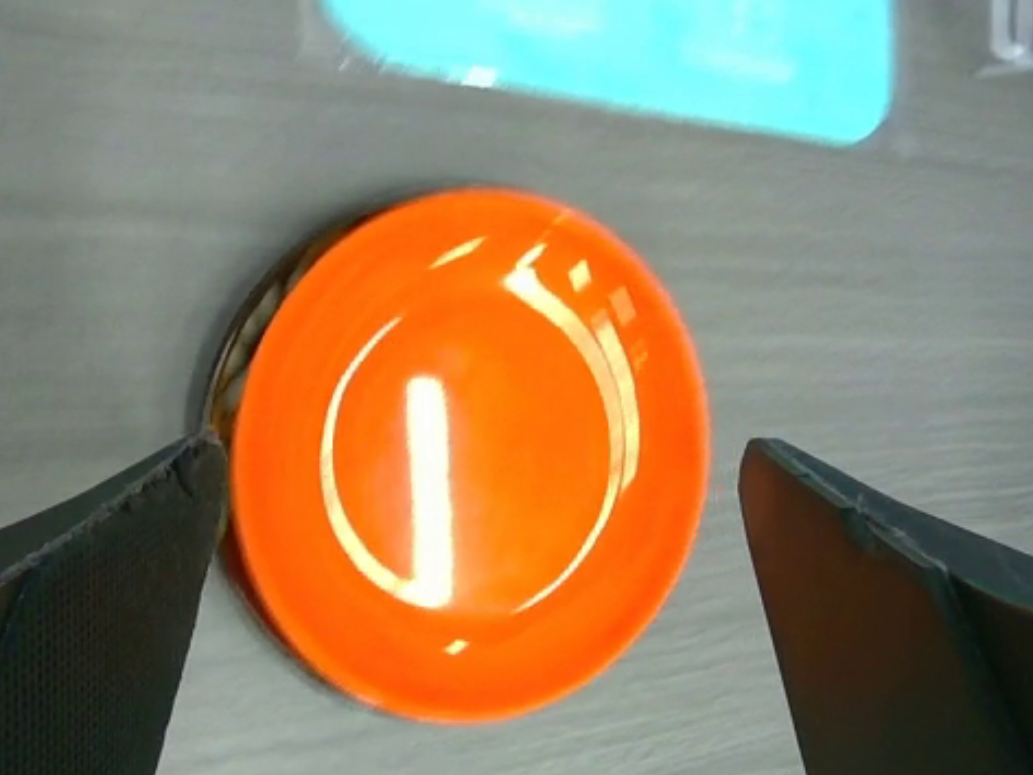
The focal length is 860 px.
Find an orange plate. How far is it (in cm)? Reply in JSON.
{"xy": [471, 443], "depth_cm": 26.4}
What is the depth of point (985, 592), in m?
0.081
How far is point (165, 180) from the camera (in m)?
0.239
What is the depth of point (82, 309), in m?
0.229
